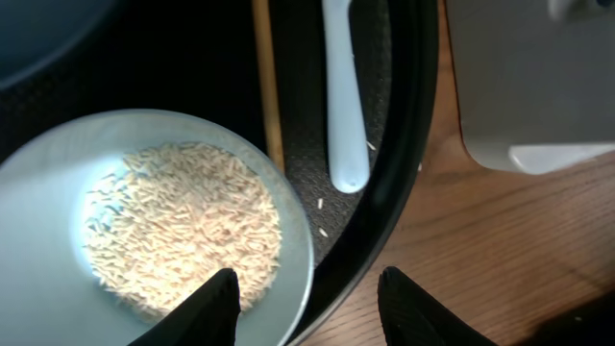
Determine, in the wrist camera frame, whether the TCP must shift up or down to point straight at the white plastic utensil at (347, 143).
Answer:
up
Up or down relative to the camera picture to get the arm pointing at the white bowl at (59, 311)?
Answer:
down
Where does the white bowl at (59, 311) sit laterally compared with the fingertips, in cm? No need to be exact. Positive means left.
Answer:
11
